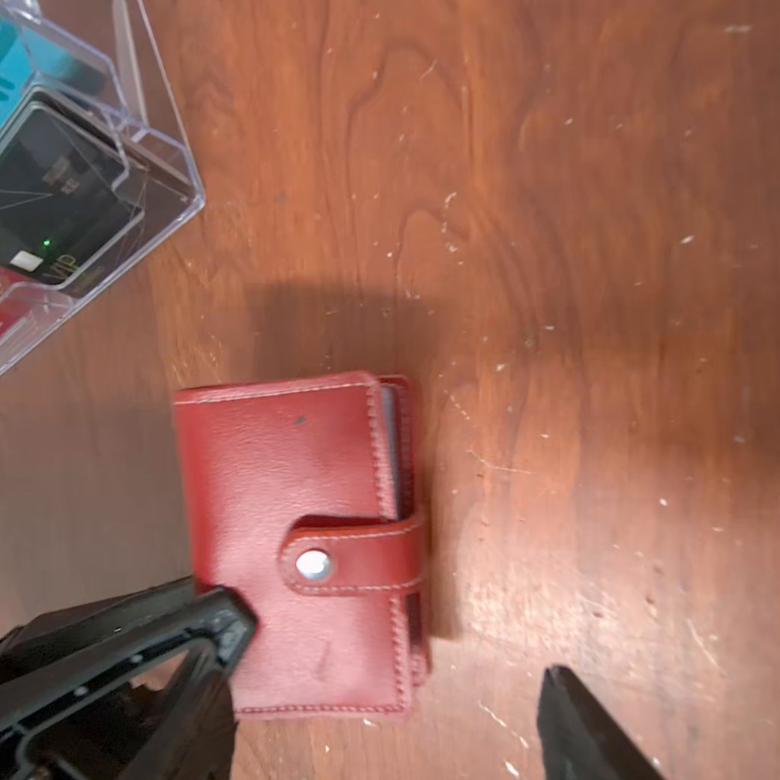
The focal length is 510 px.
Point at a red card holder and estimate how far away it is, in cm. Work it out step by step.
Position in the image: (297, 455)
Opposite edges: (291, 381), (325, 715)
Span in pixels = sqrt((325 - 291)**2 + (715 - 381)**2) = 336 px
Real span ~ 10.2 cm
Depth = focal length * real span / span in pixels = 510 * 10.2 / 336 = 15.5 cm
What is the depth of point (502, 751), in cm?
17.2
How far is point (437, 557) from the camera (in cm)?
17.3
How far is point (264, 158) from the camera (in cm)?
18.2
